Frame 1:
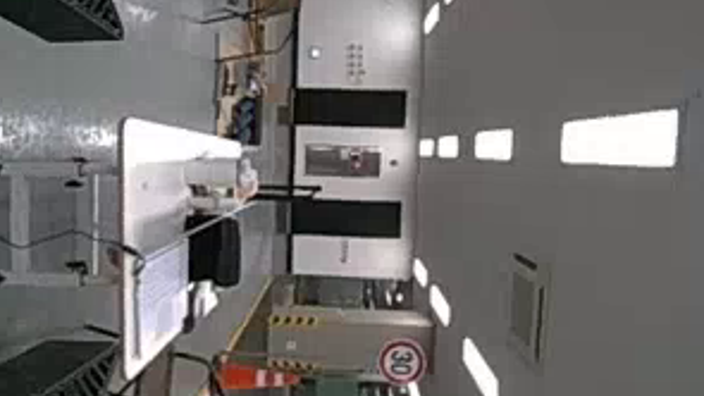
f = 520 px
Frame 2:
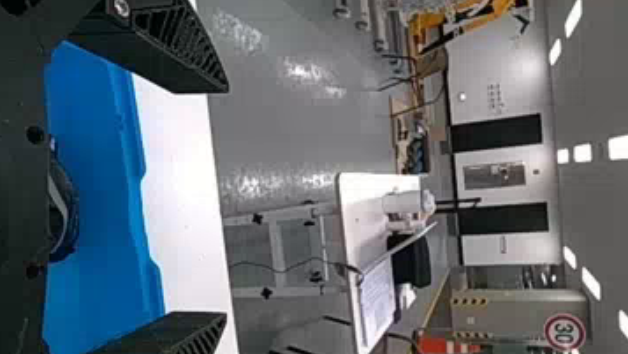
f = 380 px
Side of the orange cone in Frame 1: left.
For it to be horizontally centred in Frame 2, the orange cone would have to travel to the left.
